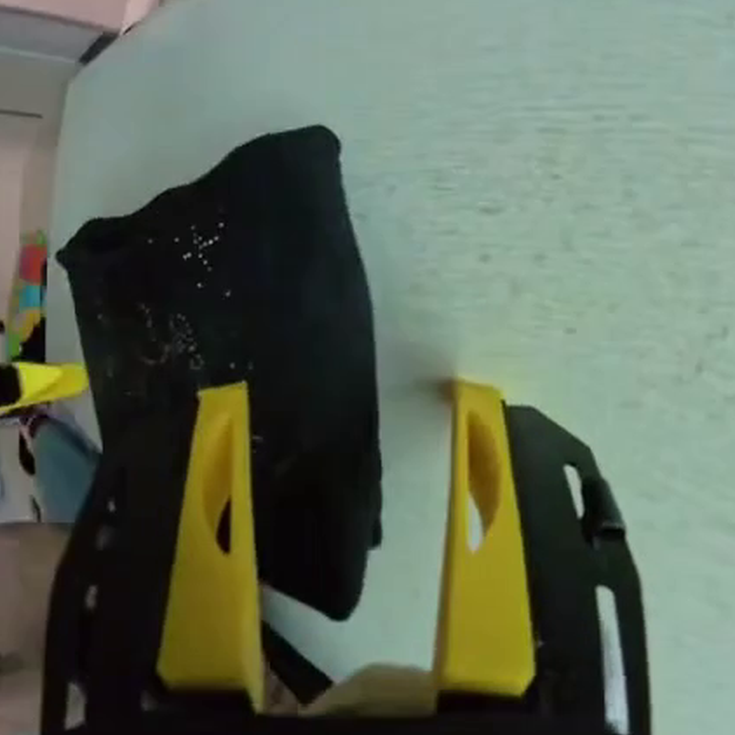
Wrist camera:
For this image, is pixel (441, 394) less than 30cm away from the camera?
Yes.
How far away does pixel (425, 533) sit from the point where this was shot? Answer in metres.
About 0.189m.
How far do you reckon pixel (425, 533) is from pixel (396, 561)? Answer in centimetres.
About 2.3cm.
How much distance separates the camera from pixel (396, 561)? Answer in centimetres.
About 20.0cm.
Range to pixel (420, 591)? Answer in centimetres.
About 19.4cm.
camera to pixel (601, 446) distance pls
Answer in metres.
About 0.139m.
